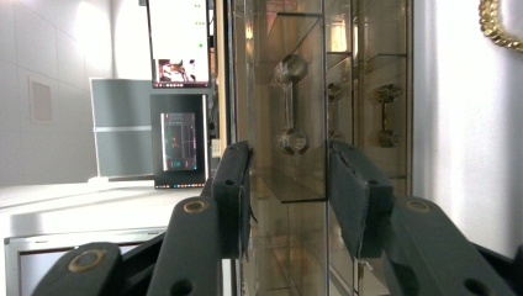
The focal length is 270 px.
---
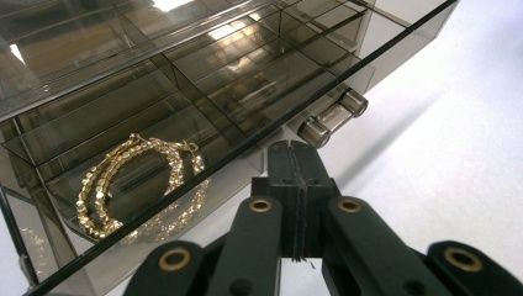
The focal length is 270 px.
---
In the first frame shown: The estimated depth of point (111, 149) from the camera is one hundred eighty-four centimetres.
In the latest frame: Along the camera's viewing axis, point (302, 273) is sixteen centimetres out.
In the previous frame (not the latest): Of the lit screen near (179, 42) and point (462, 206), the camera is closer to point (462, 206).
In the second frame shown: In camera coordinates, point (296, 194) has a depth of eight centimetres.
